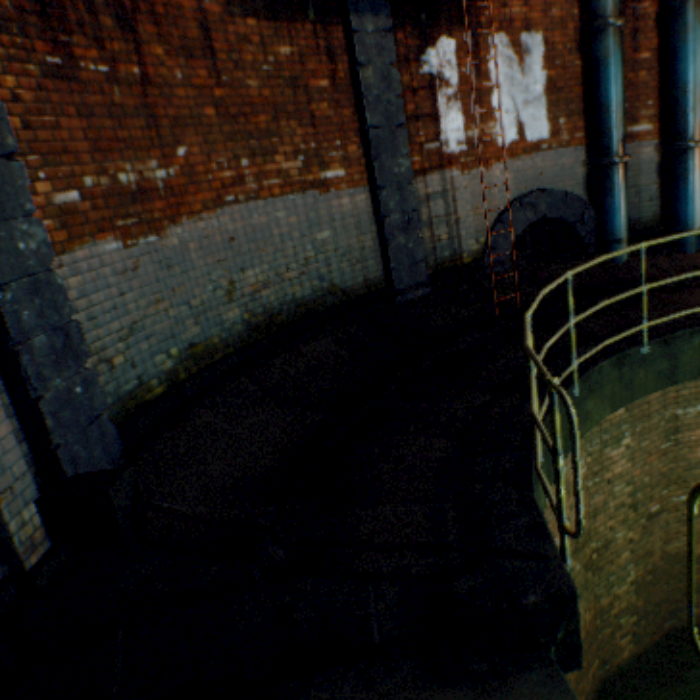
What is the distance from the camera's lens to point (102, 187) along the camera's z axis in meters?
5.67

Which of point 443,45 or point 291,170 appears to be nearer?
point 291,170

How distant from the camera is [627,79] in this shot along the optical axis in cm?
952

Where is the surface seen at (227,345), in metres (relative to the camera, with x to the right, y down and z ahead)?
(-1.27, -0.05, 7.08)

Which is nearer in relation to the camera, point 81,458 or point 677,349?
point 81,458

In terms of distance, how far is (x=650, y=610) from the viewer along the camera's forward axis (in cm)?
857

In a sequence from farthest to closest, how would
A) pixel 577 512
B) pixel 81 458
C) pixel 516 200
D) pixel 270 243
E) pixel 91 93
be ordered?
1. pixel 516 200
2. pixel 270 243
3. pixel 91 93
4. pixel 81 458
5. pixel 577 512

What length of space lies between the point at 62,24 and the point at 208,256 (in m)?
2.32

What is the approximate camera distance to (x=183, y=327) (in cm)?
650

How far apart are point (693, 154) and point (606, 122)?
1.54 m

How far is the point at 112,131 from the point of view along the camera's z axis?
19.0 ft

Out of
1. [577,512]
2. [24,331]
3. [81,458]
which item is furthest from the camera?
[81,458]

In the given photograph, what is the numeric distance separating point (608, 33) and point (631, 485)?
669cm

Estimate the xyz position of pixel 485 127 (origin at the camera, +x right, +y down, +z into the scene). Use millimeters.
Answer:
(2161, -3456, 9402)

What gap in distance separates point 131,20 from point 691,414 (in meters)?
7.90

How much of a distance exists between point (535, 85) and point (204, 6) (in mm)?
5224

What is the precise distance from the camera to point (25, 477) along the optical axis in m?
4.39

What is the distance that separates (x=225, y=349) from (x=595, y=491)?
4859mm

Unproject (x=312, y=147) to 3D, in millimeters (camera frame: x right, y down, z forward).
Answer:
(-406, -2558, 7984)

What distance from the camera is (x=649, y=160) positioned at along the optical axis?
32.4 ft

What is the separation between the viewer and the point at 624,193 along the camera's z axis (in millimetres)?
9609

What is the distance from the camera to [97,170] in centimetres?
562

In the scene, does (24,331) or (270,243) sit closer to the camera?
(24,331)
